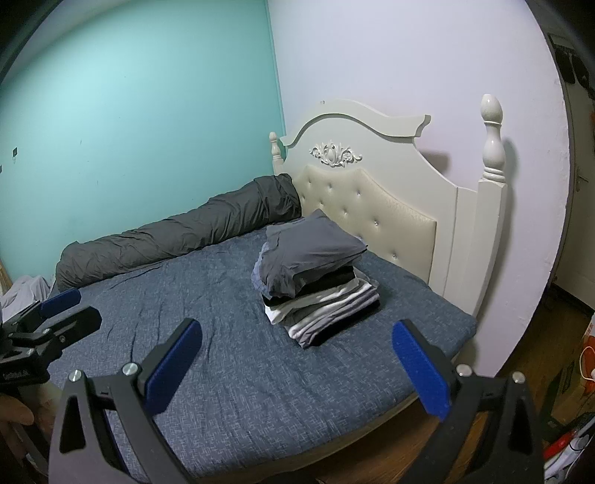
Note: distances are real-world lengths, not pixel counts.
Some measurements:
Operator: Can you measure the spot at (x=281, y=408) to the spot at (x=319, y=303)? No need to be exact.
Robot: 0.27 meters
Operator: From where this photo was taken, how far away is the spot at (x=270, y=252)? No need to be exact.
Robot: 0.54 meters
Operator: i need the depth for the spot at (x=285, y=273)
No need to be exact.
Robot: 0.48 meters
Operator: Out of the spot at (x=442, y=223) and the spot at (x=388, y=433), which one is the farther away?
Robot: the spot at (x=388, y=433)
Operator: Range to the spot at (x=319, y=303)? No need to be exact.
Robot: 0.55 meters
